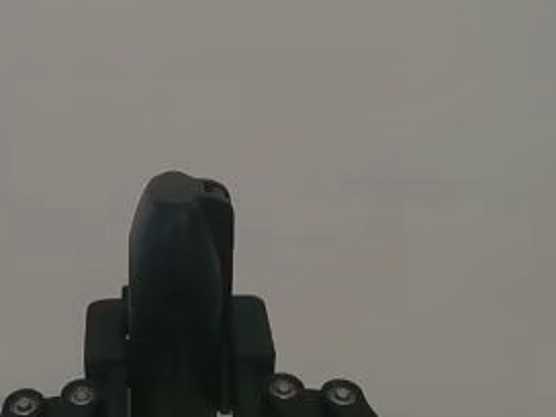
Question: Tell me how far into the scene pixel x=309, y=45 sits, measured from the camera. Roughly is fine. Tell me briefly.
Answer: The depth is 20 inches.

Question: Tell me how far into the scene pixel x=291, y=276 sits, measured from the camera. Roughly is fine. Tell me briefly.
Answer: The depth is 21 inches.

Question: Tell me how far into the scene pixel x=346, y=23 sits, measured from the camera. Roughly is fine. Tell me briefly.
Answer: The depth is 19 inches.

